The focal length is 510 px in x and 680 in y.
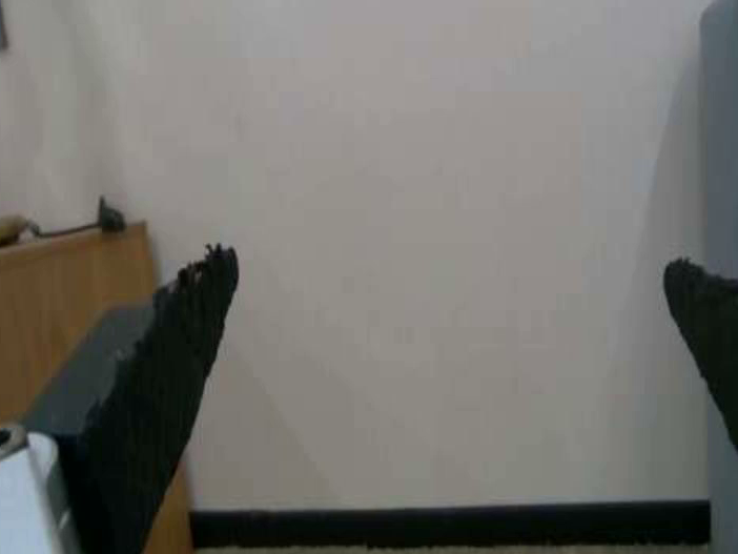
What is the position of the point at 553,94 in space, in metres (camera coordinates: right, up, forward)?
(0.255, 0.190, 0.687)

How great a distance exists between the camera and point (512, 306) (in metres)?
0.745

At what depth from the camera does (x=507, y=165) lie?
0.718 metres

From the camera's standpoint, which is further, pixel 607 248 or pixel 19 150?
pixel 19 150

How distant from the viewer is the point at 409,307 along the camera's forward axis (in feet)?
2.578

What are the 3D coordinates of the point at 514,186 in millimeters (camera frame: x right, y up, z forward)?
(209, 97, 719)

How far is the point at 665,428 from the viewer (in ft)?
2.342

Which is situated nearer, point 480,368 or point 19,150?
point 480,368

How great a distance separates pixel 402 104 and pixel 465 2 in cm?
13.7

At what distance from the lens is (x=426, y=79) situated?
730 mm

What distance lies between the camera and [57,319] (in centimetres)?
68.5

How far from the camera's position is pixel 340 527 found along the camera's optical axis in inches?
33.84

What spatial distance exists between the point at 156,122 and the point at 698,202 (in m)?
0.820

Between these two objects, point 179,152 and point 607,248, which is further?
point 179,152

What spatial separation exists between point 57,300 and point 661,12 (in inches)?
32.73

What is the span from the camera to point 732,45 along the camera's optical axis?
1.739 ft

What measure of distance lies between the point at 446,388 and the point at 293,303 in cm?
26.3

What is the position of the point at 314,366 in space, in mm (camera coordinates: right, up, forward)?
(-85, -108, 839)

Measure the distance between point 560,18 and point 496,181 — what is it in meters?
0.184

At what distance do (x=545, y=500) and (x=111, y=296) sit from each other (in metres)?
0.692

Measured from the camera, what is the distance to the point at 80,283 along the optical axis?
724 mm
